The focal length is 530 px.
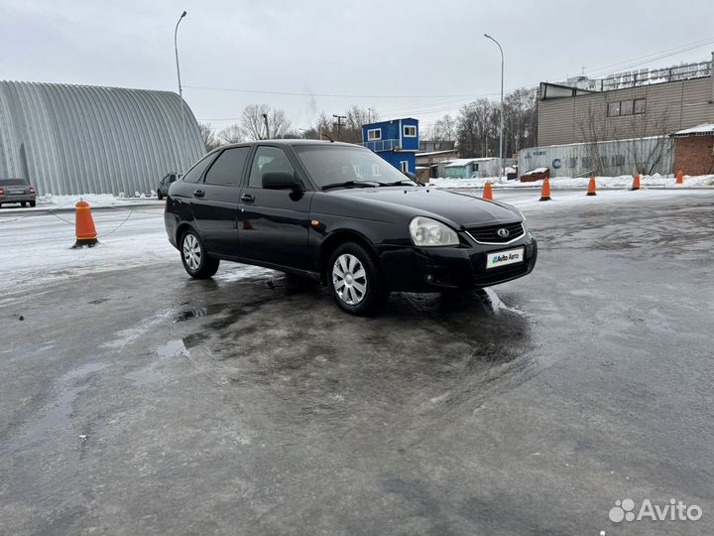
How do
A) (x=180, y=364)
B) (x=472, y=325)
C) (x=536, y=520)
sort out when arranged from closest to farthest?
(x=536, y=520) < (x=180, y=364) < (x=472, y=325)

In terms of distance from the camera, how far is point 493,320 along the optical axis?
16.0 feet

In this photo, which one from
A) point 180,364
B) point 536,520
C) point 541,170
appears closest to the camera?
point 536,520

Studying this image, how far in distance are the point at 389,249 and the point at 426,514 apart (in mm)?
2761

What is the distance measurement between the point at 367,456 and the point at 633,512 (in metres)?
1.17

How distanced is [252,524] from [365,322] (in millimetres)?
2824

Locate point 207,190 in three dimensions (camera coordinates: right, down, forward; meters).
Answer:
(-1.87, -0.97, 6.68)

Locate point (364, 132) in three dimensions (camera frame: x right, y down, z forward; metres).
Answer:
(0.59, -10.80, 42.66)

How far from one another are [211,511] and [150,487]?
37cm

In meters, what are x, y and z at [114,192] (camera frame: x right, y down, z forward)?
(-16.53, -5.17, 36.44)

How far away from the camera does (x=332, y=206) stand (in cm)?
512

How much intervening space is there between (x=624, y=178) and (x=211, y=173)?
113 feet

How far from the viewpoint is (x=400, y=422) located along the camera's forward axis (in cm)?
297

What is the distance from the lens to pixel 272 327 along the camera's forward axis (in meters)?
4.86

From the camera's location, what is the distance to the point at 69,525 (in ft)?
7.10

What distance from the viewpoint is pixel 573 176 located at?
42531 millimetres

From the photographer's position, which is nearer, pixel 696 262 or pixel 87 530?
pixel 87 530

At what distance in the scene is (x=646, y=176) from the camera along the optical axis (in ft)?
123

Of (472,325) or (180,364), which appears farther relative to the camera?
(472,325)

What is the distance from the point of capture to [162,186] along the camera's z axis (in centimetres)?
3331

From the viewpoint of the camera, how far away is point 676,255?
7.85 m

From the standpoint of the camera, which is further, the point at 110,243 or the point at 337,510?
the point at 110,243

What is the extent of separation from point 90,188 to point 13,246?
27069mm
